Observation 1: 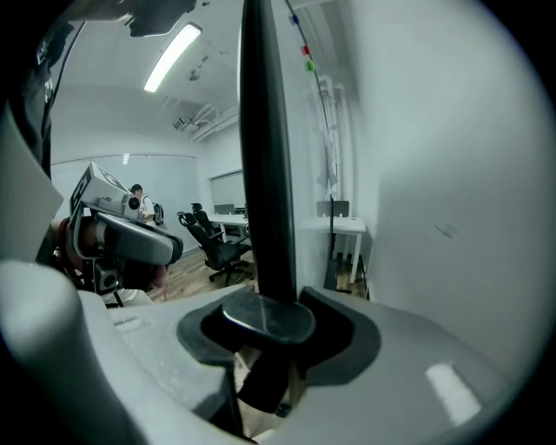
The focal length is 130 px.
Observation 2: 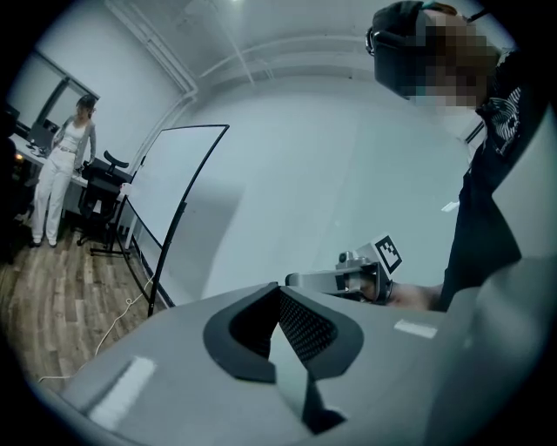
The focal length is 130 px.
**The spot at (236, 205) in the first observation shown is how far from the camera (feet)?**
10.3 feet

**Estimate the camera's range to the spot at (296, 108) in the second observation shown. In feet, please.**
3.8 feet

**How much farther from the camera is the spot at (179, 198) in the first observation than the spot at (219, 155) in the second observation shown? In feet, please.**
5.1 feet

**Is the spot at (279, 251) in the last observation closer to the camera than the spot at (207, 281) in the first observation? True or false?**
true

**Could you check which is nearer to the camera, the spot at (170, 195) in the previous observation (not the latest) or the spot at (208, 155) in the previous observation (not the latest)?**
the spot at (170, 195) in the previous observation (not the latest)

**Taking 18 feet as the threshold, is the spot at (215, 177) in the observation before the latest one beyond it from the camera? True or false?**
false

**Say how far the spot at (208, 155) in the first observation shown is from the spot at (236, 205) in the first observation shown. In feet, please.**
5.6 feet

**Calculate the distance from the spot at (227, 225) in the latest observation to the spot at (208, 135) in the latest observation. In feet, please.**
2.2 feet

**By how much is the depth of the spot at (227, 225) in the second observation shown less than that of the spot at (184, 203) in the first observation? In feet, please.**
6.3 feet

